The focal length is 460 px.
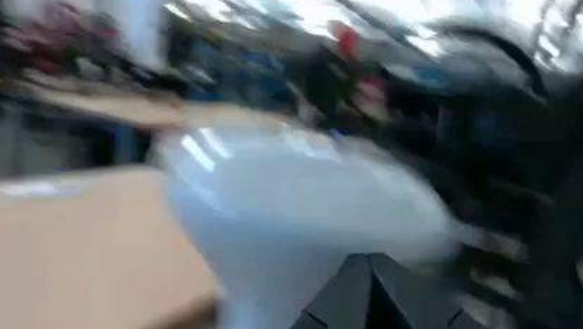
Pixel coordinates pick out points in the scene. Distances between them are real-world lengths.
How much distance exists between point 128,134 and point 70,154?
0.945m

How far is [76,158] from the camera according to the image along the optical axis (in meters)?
3.235

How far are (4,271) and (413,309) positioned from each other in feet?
2.732

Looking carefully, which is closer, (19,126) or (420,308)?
(420,308)

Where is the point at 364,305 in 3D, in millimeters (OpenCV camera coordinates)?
(12, 23, 75)

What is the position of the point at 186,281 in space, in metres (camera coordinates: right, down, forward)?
(-0.179, 0.202, 0.800)

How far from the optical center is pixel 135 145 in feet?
8.388

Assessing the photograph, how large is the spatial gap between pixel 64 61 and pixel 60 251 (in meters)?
3.090

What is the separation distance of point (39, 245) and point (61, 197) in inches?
11.94

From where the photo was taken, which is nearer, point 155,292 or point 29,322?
point 29,322

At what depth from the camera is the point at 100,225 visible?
39.37 inches

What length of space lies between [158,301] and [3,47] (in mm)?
3394

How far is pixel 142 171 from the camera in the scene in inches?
59.64

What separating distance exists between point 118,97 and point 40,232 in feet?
7.942

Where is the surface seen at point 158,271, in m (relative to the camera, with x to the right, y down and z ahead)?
(-0.233, 0.189, 0.822)

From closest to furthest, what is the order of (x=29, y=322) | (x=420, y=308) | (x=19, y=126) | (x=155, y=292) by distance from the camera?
(x=420, y=308), (x=29, y=322), (x=155, y=292), (x=19, y=126)

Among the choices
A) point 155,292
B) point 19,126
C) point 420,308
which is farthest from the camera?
point 19,126

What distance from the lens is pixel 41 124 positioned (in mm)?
3231

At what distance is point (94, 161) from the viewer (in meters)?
3.176

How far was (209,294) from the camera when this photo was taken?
765 mm

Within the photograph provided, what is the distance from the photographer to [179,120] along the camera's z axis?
8.951 ft

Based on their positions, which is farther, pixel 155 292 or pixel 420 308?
pixel 155 292

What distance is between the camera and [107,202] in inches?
45.49
